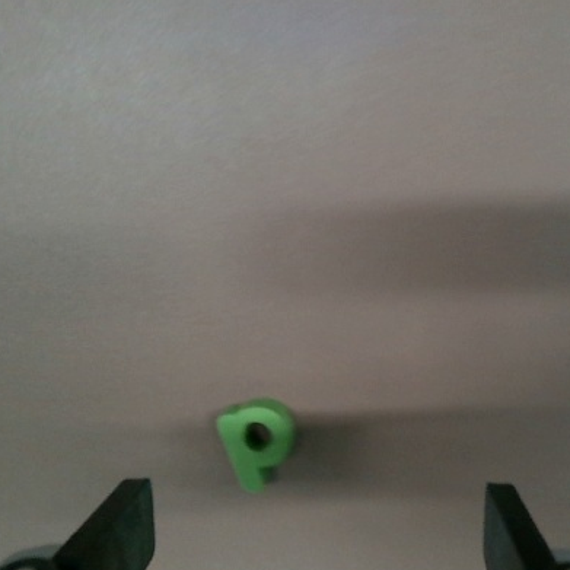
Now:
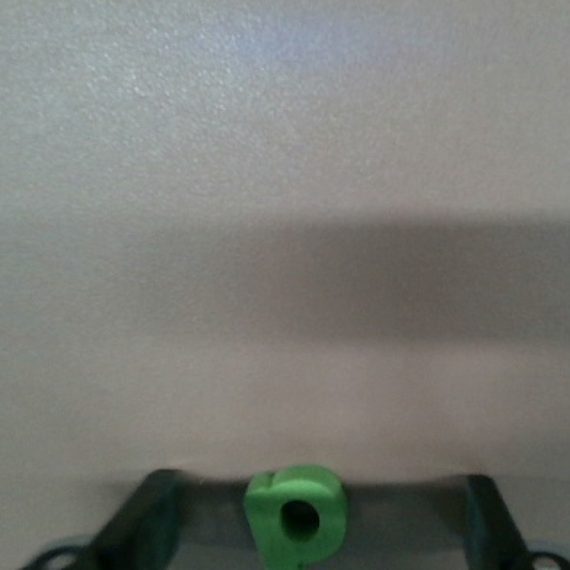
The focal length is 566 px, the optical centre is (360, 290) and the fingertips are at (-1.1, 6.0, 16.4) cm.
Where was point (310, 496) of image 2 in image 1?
[266, 419]
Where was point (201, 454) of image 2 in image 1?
[187, 393]
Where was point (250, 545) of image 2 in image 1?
[226, 458]
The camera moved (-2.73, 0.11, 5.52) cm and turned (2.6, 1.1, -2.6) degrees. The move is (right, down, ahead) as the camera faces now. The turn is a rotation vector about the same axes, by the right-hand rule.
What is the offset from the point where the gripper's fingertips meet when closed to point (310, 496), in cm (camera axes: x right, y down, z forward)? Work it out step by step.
Match in image 1: (266, 419)
Lens distortion: small
Corrected for the turn = (266, 419) rotated by (-2.6, -1.1, 2.6) degrees = (247, 442)
Disparity in x = 247 - 310 = -63 px
Pixels from centre = 247 - 360 = -113 px
Depth = (focal length × move right - pixels from centre × move ahead) / disparity = (566 × (-2.73) - (-113) × 5.52) / (-63) = (-1545.18 - (-623.76)) / (-63) = -921.42 / (-63) = 14.6 cm
Right of the camera = (x - centre x) × depth / focal length = (310 - 360) × 14.6 / 566 = -1.3 cm
Down from the camera = (y - centre y) × depth / focal length = (496 - 290) × 14.6 / 566 = 5.3 cm
From the fingertips = (right, down, depth) - fingertips = (-1.3, 5.3, 14.6) - (-1.1, 6.0, 16.4) = (-0.2, -0.7, -1.8) cm
Would the fingertips close on that exact spot? yes
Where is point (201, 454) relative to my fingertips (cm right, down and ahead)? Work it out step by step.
Match in image 1: (187, 393)
Lens distortion: small
Corrected for the turn = (187, 393) rotated by (-2.6, -1.1, 2.6) degrees = (168, 412)
Disparity in y = 412 - 454 = -42 px
Pixels from centre = 412 - 290 = 122 px
Depth = (focal length × move down - pixels from centre × move ahead) / disparity = (566 × 0.11 - 122 × 5.52) / (-42) = (62.26 - 673.44) / (-42) = -611.18 / (-42) = 14.6 cm
Right of the camera = (x - centre x) × depth / focal length = (201 - 360) × 14.6 / 566 = -4.1 cm
Down from the camera = (y - centre y) × depth / focal length = (454 - 290) × 14.6 / 566 = 4.2 cm
From the fingertips = (right, down, depth) - fingertips = (-4.1, 4.2, 14.6) - (-1.1, 6.0, 16.4) = (-3.0, -1.8, -1.8) cm
Would the fingertips close on that exact spot? no
